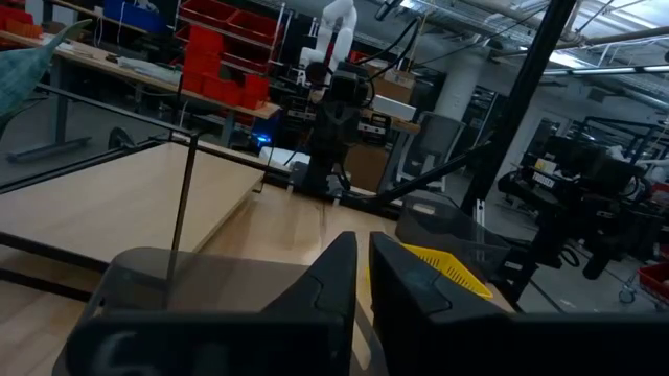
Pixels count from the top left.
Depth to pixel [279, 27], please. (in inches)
The depth is 141.7 inches.
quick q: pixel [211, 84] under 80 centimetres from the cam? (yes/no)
No
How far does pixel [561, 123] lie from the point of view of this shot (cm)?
It's about 439.3 centimetres away.
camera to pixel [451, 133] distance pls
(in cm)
About 306.6 centimetres.
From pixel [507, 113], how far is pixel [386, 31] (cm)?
I get 447.5 centimetres.
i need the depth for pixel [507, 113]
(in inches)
Its depth is about 28.6 inches.
